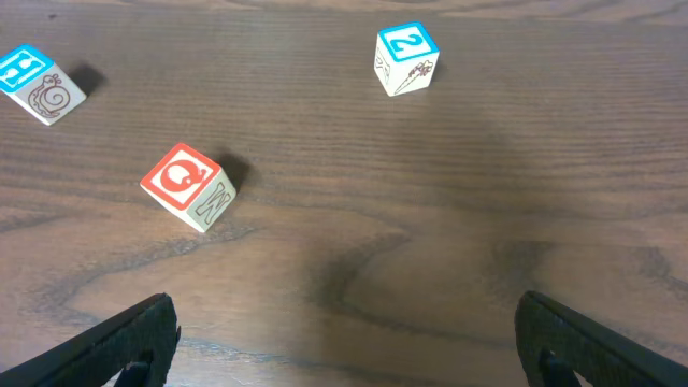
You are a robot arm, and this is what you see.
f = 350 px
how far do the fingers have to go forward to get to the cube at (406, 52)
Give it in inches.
6 inches more.
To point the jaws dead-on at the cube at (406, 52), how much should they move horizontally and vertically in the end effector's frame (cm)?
Go 4 centimeters right and 6 centimeters up.
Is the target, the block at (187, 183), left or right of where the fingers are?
Left!
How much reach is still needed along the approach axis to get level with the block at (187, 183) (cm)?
About 9 centimeters.
